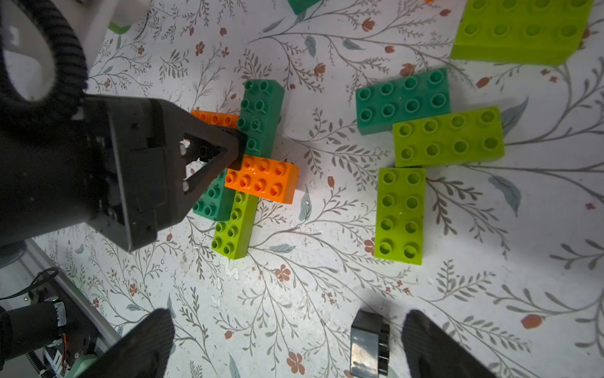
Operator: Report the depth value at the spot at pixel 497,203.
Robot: 17.5cm.
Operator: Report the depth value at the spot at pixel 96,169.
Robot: 10.6cm.
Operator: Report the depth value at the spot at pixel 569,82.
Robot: 16.6cm.
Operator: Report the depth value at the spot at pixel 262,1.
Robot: 26.9cm.
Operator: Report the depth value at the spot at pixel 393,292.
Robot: 19.5cm.
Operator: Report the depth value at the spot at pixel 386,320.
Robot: 19.6cm.
